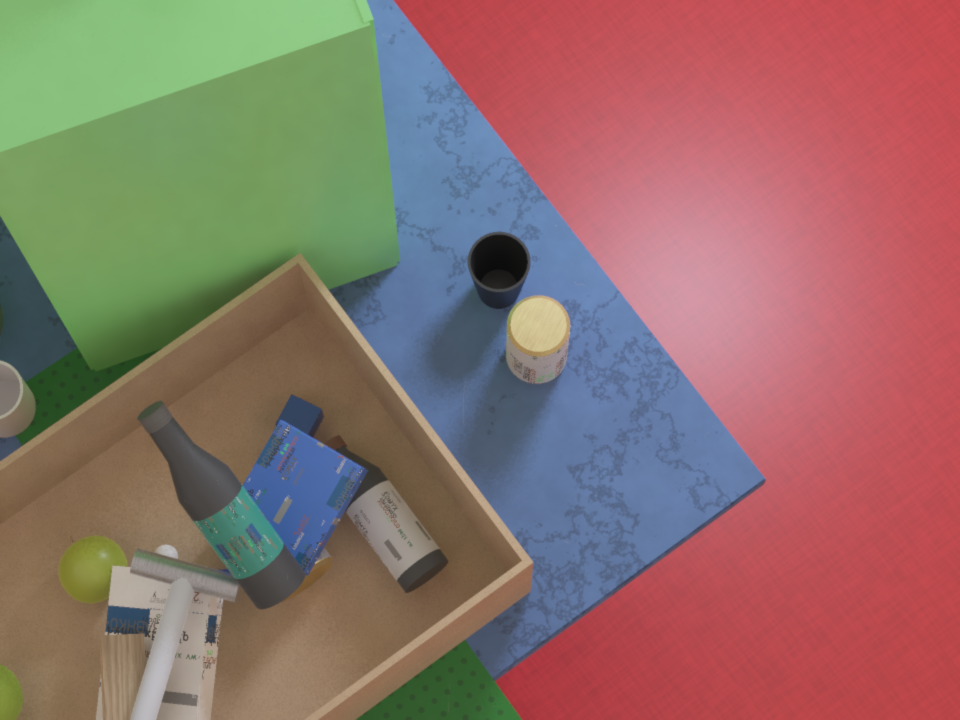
How long would a straight line from the bottle at x=225, y=513 to the box at x=302, y=490 be?
~0.13 m.
Check whether the distance from the camera to the box at x=302, y=490 is below 2 m. (yes/no)
No.
how far away is the cube at x=302, y=415 from the camera in this shot
~2.72 m.
Checking: how far is the bottle at x=225, y=513 from my camera right now?
~2.51 m.
